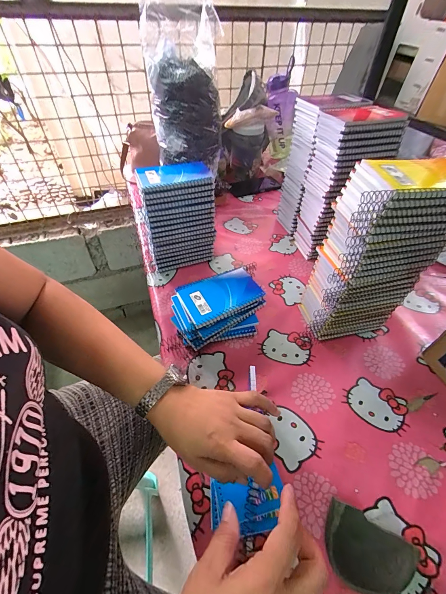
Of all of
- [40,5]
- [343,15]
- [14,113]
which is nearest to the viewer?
[40,5]

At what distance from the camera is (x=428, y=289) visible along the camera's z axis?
1.953ft

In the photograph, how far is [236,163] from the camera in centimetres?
92.7

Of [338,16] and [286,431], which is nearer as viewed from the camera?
[286,431]

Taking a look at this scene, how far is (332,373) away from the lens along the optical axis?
45.9 cm

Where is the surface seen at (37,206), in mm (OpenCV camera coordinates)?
(-648, -319, 968)

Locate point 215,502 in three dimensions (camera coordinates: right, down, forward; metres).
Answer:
(-0.010, 0.248, 0.334)

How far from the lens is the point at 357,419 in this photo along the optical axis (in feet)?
1.355

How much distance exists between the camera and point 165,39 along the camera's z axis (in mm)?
589

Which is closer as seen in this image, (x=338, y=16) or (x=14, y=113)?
(x=14, y=113)

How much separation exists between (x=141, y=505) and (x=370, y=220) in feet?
3.418

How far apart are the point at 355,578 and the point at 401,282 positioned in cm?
36.6

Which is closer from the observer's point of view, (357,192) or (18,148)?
(357,192)

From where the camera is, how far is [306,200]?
2.036ft

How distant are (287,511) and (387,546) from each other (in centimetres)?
17.8

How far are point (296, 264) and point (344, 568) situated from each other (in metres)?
0.504

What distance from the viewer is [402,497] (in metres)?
0.347

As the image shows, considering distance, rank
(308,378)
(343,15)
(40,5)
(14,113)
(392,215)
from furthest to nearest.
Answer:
1. (343,15)
2. (14,113)
3. (40,5)
4. (308,378)
5. (392,215)

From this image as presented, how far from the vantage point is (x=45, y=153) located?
0.866 m

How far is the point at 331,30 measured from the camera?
842mm

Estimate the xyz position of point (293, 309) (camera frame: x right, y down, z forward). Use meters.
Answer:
(0.141, 0.026, 0.555)

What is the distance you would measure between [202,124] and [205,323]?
504mm

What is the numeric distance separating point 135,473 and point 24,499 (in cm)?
28.8
